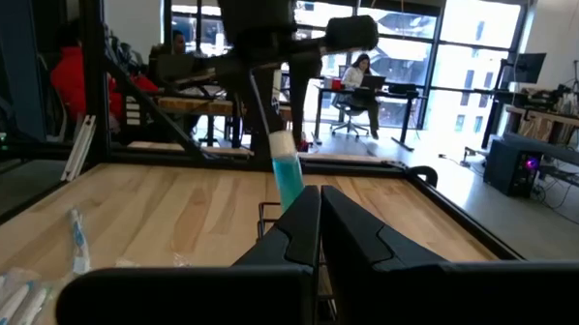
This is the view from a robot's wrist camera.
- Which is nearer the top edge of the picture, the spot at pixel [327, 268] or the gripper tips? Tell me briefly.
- The gripper tips are closer to the top edge than the spot at pixel [327, 268].
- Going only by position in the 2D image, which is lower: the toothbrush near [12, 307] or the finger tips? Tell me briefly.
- In the 2D image, the toothbrush near [12, 307] appears lower than the finger tips.
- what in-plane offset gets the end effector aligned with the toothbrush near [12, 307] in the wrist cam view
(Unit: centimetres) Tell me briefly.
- 28.8 centimeters to the left and 19.8 centimeters down, then it's aligned.
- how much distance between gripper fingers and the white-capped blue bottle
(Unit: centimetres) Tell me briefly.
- 16.0 centimeters, roughly.
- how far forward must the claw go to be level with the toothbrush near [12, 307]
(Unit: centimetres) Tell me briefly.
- 13.6 centimeters from the fingertips.
